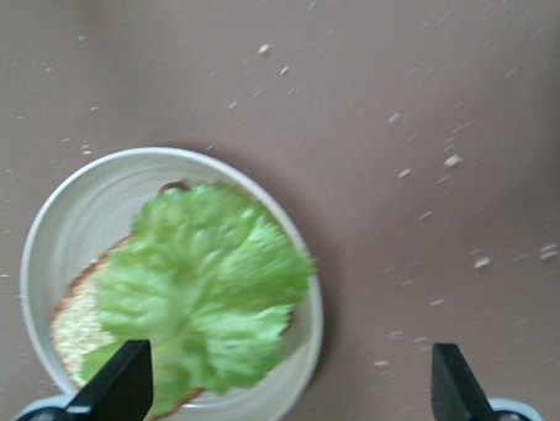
Please tell me the depth of the bread seen at (75, 333) as seen from the camera. Tell me briefly. -> Looks like 33.2 cm.
Please tell me the depth of the plate seen at (53, 221) as seen from the camera. Tell me briefly. -> Looks like 32.3 cm.
Please tell me the depth of pixel (70, 253) as seen from the camera. Tell me briefly. -> Looks like 33.5 cm.
Please tell me the depth of pixel (96, 0) as seen from the camera. Tell me briefly. -> Looks like 31.1 cm.
Please tell me the depth of the lettuce seen at (205, 283) as seen from the camera. Tell me briefly. -> Looks like 26.9 cm.
